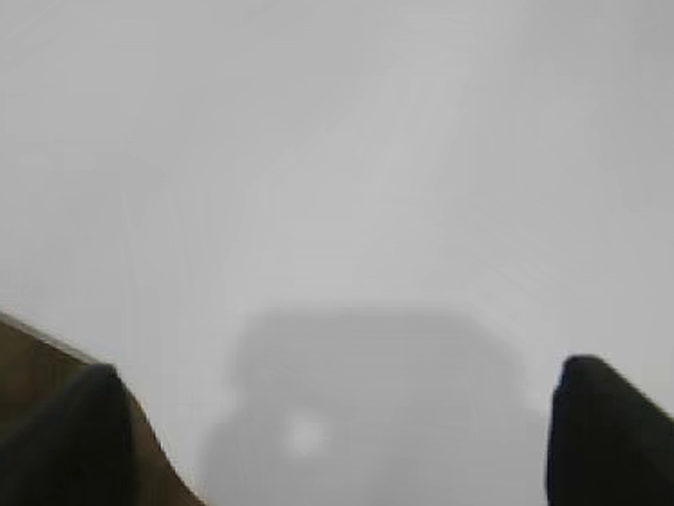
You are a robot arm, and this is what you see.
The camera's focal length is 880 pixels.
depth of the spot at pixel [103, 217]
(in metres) 0.291
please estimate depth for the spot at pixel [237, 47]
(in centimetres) 31.7
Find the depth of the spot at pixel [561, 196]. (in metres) 0.294
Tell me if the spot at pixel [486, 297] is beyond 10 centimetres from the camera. yes
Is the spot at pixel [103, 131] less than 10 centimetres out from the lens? no
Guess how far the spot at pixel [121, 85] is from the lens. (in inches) 12.2
